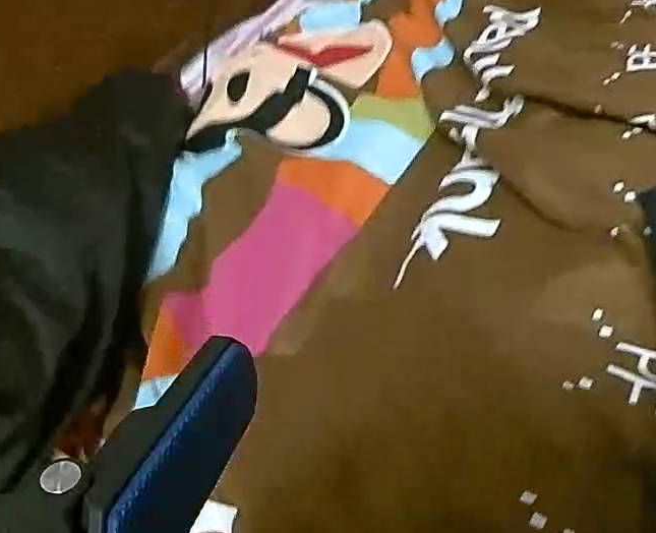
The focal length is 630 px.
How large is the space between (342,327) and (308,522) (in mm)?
147

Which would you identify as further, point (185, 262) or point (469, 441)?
point (185, 262)

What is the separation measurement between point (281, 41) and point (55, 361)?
1.720ft

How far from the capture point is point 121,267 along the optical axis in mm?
413

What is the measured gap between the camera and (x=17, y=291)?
0.360 metres

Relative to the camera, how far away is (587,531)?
0.528ft

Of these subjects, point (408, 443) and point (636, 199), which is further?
point (636, 199)

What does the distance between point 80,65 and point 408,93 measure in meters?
0.451

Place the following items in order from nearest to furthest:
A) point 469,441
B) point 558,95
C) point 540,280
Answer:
point 469,441, point 540,280, point 558,95

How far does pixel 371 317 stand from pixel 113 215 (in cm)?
21.8

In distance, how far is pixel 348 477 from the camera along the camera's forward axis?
0.686ft

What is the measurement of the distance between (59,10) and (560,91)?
62.8cm

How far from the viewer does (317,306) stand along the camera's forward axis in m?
0.376

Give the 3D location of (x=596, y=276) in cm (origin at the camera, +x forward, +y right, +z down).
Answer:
(26.4, 12.1, 0.6)

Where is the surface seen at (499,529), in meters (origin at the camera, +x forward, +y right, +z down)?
(0.173, 0.046, 0.081)

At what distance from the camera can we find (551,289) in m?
0.273

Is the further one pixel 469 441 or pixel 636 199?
pixel 636 199

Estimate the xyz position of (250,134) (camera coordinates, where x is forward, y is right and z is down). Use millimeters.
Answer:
(551, -72, -115)

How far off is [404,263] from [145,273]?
0.207 meters

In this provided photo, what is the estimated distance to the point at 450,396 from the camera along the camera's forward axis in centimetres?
22.9

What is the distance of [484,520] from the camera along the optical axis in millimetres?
177

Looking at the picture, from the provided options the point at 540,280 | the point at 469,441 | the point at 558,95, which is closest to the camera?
the point at 469,441

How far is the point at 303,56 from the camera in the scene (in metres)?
0.670
